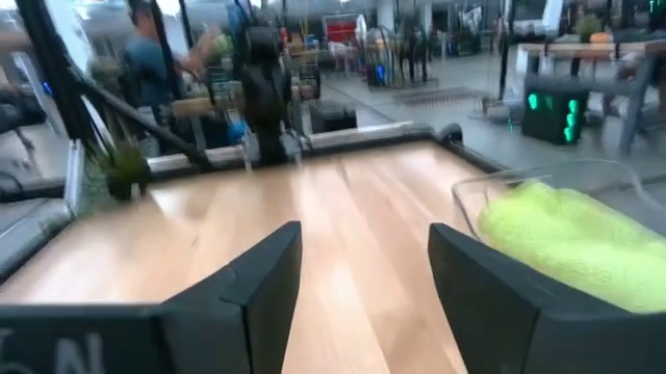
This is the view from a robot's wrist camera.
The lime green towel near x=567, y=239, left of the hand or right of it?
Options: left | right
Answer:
right
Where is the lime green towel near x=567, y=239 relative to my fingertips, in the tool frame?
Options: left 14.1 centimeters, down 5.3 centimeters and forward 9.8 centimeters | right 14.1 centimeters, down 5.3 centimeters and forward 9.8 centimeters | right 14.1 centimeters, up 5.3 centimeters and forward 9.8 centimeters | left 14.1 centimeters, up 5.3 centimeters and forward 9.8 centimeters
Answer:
right 14.1 centimeters, down 5.3 centimeters and forward 9.8 centimeters
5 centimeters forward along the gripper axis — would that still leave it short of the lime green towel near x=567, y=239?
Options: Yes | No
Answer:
Yes
